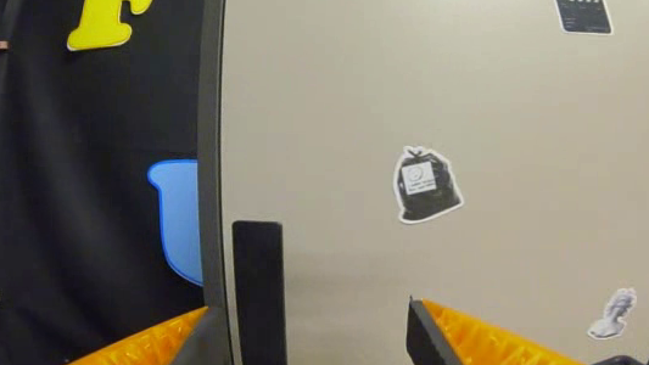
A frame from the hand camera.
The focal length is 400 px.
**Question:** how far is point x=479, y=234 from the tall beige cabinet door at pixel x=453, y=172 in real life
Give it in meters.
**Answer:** 0.050

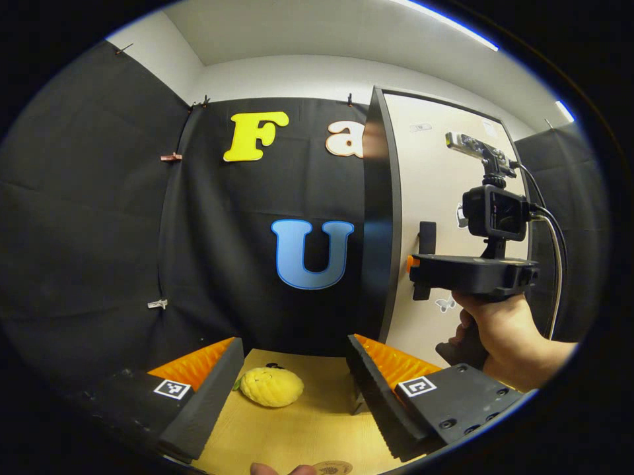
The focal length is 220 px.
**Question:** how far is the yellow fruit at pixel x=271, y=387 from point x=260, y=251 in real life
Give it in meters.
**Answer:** 0.558

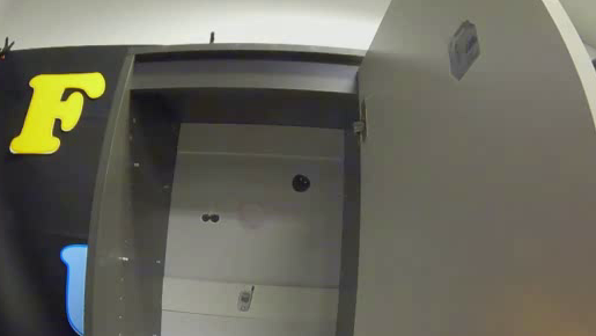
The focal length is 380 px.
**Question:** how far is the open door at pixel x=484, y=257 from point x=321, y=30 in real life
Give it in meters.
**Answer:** 1.248

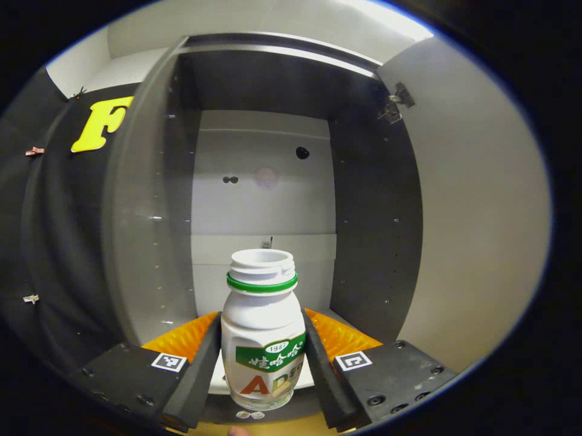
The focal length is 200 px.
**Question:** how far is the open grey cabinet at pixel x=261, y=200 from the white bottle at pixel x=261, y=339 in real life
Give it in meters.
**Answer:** 0.383

